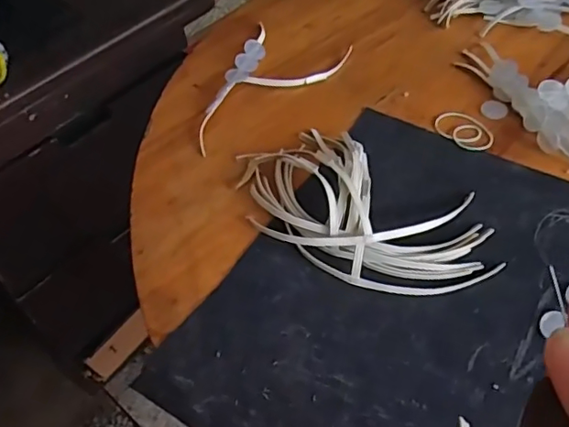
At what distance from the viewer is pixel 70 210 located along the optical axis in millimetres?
761

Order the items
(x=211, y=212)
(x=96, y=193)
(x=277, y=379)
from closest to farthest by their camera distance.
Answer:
1. (x=277, y=379)
2. (x=211, y=212)
3. (x=96, y=193)

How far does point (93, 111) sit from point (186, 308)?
0.395 meters

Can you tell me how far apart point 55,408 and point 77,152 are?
2.031 ft

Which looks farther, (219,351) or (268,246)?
(268,246)

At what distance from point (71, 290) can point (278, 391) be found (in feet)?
1.799

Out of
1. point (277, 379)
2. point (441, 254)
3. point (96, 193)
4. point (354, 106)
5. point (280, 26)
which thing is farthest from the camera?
point (96, 193)

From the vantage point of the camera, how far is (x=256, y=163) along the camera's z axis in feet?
1.672

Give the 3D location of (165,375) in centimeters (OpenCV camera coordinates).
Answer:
(-8.3, 11.3, 38.7)

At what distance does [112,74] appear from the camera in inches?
27.64

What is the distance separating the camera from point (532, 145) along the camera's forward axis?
0.514 m

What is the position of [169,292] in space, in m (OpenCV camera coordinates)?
(-0.091, 0.063, 0.436)

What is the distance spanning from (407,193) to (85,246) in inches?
20.71

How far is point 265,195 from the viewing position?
0.491 metres

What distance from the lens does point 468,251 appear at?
1.431 feet

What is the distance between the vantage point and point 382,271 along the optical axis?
42.5 centimetres

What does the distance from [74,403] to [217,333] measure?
822 mm

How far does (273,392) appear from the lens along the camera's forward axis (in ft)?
1.240

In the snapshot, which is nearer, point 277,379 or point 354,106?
point 277,379

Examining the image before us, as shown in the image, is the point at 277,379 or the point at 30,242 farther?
the point at 30,242

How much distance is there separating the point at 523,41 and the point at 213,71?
34.8 centimetres

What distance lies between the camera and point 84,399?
1084 mm

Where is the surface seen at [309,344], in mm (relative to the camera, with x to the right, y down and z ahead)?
(18, 95, 399)
